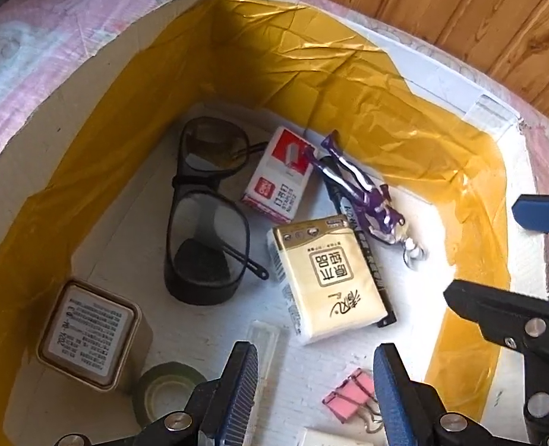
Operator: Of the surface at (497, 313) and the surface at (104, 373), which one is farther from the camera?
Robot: the surface at (104, 373)
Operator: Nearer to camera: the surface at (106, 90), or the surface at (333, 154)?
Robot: the surface at (106, 90)
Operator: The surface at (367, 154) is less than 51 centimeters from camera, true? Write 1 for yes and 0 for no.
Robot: 1
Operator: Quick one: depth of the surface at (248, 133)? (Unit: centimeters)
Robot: 27.8 centimeters
